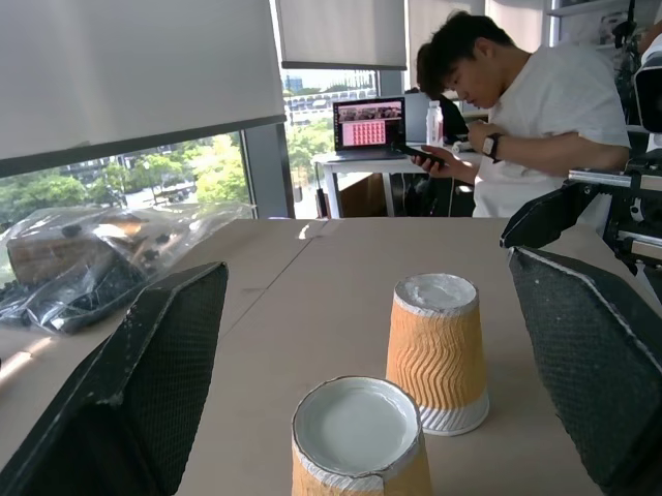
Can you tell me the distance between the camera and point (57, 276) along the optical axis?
45.2 cm

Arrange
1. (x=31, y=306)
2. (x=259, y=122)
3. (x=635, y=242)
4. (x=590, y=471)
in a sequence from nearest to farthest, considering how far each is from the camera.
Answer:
1. (x=590, y=471)
2. (x=635, y=242)
3. (x=31, y=306)
4. (x=259, y=122)

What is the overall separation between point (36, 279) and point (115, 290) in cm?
8.7

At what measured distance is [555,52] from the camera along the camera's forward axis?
0.937 metres

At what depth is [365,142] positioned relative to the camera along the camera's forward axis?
158.8cm

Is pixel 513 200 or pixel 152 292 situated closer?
pixel 152 292

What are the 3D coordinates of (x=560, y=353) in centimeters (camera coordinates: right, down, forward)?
(4.5, 2.0, 7.9)

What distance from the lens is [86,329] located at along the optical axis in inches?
16.89

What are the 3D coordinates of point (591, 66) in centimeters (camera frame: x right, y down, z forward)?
(57.8, -41.2, 89.7)

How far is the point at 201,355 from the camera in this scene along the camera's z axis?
8.1cm

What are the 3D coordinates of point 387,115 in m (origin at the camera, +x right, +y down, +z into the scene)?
(0.211, -0.517, 1.548)

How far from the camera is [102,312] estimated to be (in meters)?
0.440

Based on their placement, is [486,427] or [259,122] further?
[259,122]

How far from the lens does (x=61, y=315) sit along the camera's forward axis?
404mm

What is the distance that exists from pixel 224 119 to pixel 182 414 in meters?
1.262

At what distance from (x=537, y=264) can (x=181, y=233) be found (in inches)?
23.18

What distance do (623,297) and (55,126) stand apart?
34.27 inches

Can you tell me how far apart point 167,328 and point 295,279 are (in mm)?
422

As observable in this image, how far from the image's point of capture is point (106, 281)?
0.453 metres

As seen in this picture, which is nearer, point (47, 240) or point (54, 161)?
point (47, 240)

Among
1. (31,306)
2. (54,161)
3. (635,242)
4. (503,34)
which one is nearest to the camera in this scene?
(635,242)

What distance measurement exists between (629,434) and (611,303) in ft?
0.066

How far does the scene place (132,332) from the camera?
0.066 m
